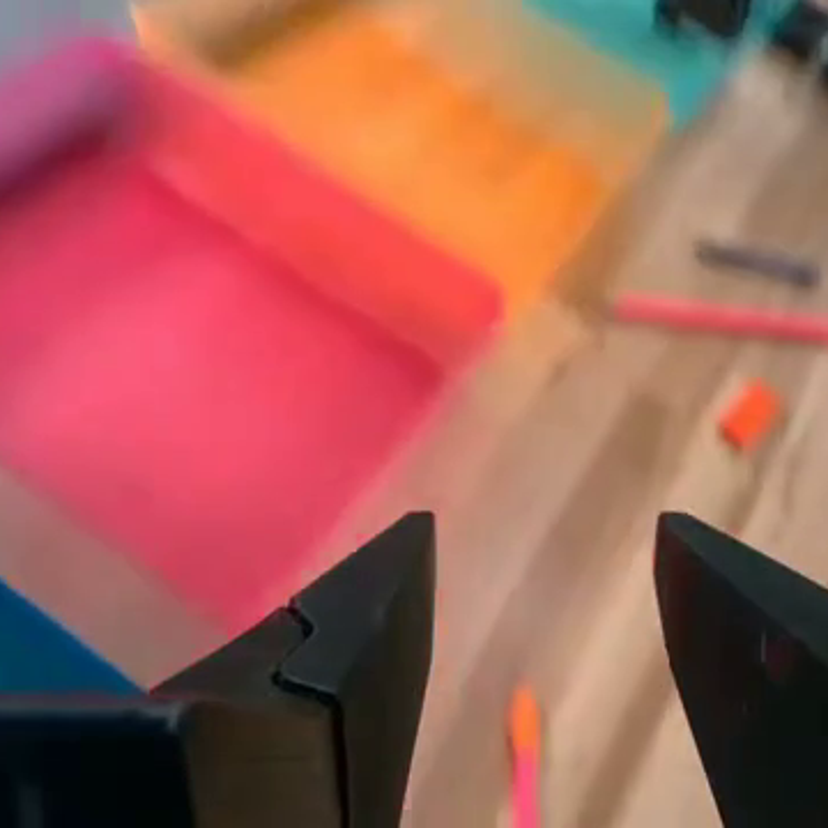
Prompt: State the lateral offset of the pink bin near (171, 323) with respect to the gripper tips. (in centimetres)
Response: left 17

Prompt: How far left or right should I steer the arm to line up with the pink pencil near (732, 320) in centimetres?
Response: right 14

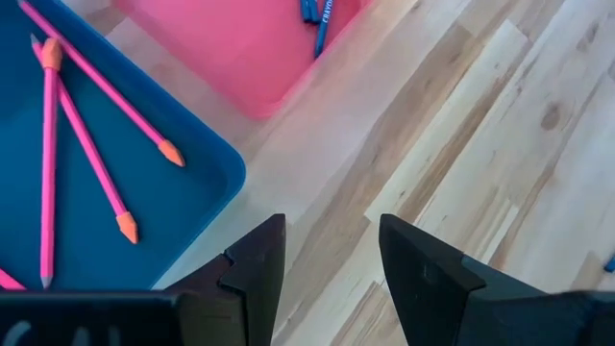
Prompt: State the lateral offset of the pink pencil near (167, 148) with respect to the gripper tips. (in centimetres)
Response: left 12

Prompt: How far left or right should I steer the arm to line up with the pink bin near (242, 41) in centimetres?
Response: left 7

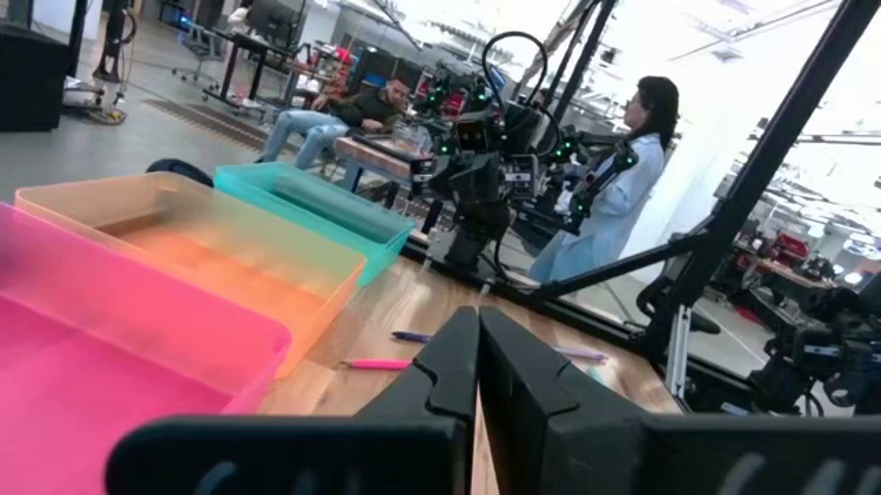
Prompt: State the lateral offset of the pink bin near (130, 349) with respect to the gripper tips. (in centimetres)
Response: left 25

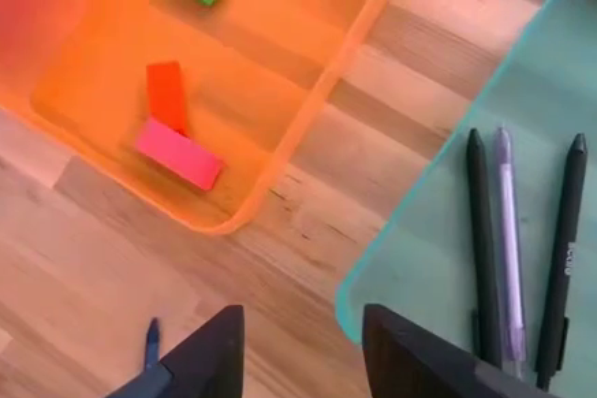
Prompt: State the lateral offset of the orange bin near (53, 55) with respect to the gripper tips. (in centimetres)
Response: left 15

